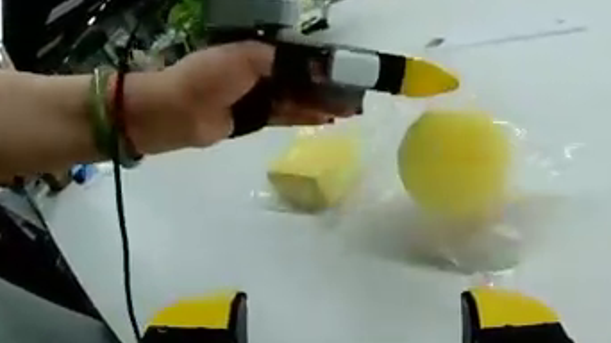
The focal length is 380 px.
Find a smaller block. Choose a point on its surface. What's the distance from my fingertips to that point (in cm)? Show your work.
Where the fingertips would meet: pixel (384, 283), depth ≈ 12.8 cm
Smaller block: pixel (313, 172), depth ≈ 35.2 cm
Forward = object depth - fingertip depth = 35.2 - 12.8 = 22.4 cm
Right of the fingertips ≈ -4.9 cm
Down from the fingertips ≈ -1.6 cm
Straight-line distance = √(forward² + right² + down²) = √(22.4² + (-4.9)² + (-1.6)²) = 23.0 cm
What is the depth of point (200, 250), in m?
0.392
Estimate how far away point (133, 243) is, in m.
0.474
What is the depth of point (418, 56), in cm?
58.9
